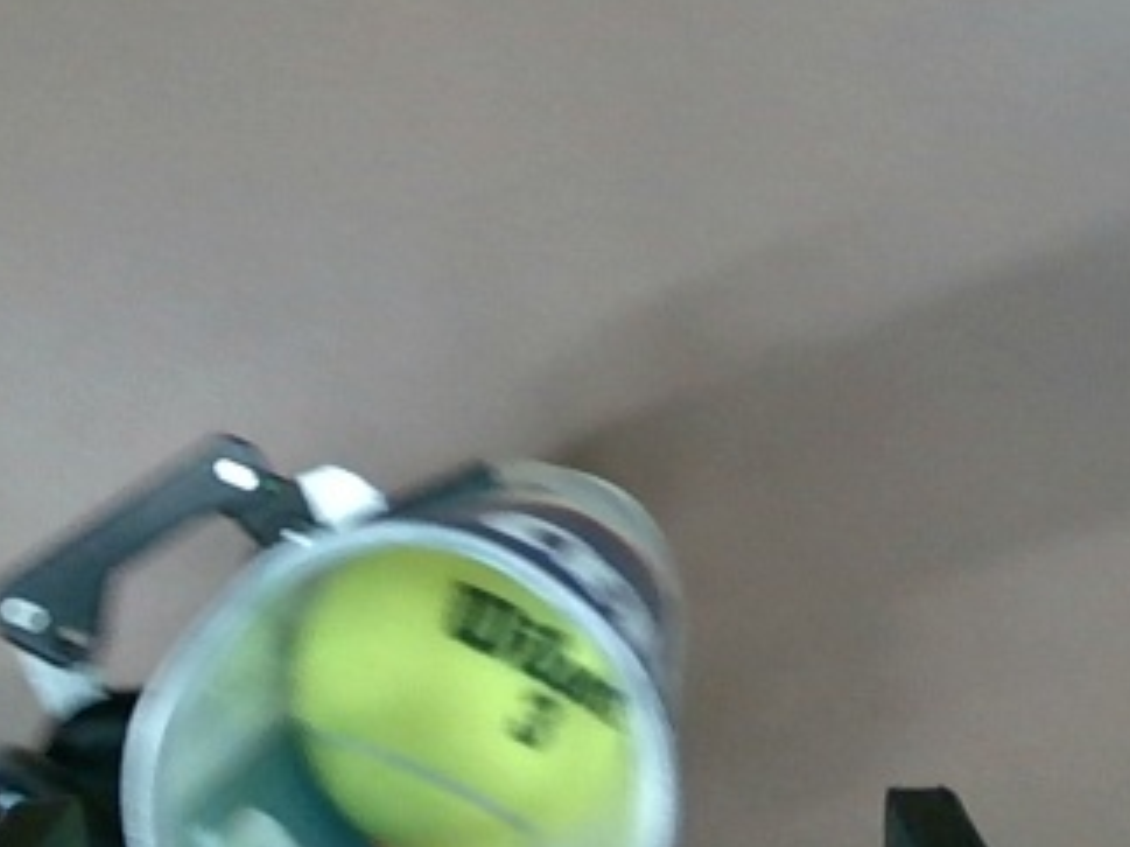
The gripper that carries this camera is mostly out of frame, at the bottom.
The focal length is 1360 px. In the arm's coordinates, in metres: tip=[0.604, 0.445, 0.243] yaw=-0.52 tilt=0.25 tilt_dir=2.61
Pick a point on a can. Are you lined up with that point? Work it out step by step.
Can: at (379, 827)
Going straight down, the gripper lands at: (581, 677)
Error right in the image ≈ -0.034 m
Error up in the image ≈ -0.027 m
Image right, in the arm's axes = (cos(yaw), sin(yaw)) = (cos(-0.52), sin(-0.52)) = (0.868, -0.497)
Image up, in the arm's axes = (-sin(yaw), cos(yaw)) = (0.497, 0.868)
Move = error right × image right + error up × image up = -0.034 × (0.868, -0.497) + (-0.027) × (0.497, 0.868) = (-0.043, -0.007) m
Goal = tip + move = (0.604, 0.445) + (-0.043, -0.007) = (0.561, 0.438) m
Distance to move = √((-0.043)² + (-0.007)²) = 0.044 m
Lined up (within 0.02 m)? 0.044 ≥ 0.02, so no
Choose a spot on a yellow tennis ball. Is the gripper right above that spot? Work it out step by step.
Yellow tennis ball: at (460, 701)
Going straight down, the gripper lands at: (581, 677)
Error right in the image ≈ -0.020 m
Error up in the image ≈ -0.006 m
Image right, in the arm's axes = (cos(yaw), sin(yaw)) = (cos(-0.52), sin(-0.52)) = (0.868, -0.497)
Image up, in the arm's axes = (-sin(yaw), cos(yaw)) = (0.497, 0.868)
Move = error right × image right + error up × image up = -0.020 × (0.868, -0.497) + (-0.006) × (0.497, 0.868) = (-0.020, 0.005) m
Goal = tip + move = (0.604, 0.445) + (-0.020, 0.005) = (0.584, 0.450) m
Distance to move = √((-0.020)² + 0.005²) = 0.021 m
Lined up (within 0.02 m)? 0.021 ≥ 0.02, so no
